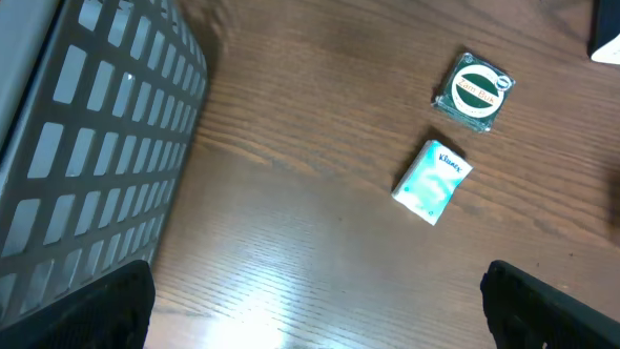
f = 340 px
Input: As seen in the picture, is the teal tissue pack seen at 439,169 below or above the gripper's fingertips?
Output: The teal tissue pack seen at 439,169 appears above the gripper's fingertips in the picture.
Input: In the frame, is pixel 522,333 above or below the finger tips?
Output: Pixel 522,333 appears below the finger tips in the frame.
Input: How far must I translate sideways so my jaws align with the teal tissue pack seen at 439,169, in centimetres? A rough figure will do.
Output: With respect to the gripper tips, the lateral displacement of the teal tissue pack seen at 439,169 is 13cm to the right.
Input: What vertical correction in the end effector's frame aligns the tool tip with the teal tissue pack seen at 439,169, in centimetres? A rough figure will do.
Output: The gripper's vertical error to the teal tissue pack seen at 439,169, expressed in its own frame, is 9cm down.
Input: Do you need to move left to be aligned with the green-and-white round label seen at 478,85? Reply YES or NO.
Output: NO
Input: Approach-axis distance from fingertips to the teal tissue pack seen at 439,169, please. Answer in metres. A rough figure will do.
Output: The forward offset of the teal tissue pack seen at 439,169 from the gripper's fingertips along the tool axis is 0.24m.
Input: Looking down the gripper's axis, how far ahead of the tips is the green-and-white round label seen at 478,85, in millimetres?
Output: The gripper's remaining advance to be level with the green-and-white round label seen at 478,85 is 286mm.
